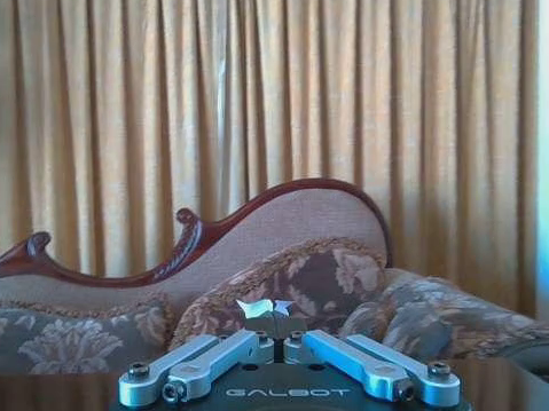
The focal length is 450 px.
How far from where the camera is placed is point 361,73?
7.792ft

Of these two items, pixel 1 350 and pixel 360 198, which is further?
pixel 360 198

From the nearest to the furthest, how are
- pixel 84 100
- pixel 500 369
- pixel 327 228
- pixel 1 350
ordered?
1. pixel 500 369
2. pixel 1 350
3. pixel 327 228
4. pixel 84 100

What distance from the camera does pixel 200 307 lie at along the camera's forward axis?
4.766ft

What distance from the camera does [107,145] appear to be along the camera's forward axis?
2191mm

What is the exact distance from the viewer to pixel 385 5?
2375mm

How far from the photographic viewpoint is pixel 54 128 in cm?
216.8

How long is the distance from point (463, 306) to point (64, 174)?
1877 mm

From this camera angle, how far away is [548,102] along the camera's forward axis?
6.491ft

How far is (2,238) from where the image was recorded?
85.35 inches

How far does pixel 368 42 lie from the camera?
2.37 metres

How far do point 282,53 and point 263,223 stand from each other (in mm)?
1037

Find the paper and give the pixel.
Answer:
[264, 308]

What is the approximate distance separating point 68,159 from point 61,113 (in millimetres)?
227

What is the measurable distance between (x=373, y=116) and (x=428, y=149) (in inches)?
13.74

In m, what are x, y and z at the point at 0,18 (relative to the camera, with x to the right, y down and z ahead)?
(-1.329, -0.909, 2.127)

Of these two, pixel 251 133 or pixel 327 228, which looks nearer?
pixel 327 228

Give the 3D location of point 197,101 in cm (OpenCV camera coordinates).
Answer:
(-38.2, -51.7, 223.2)
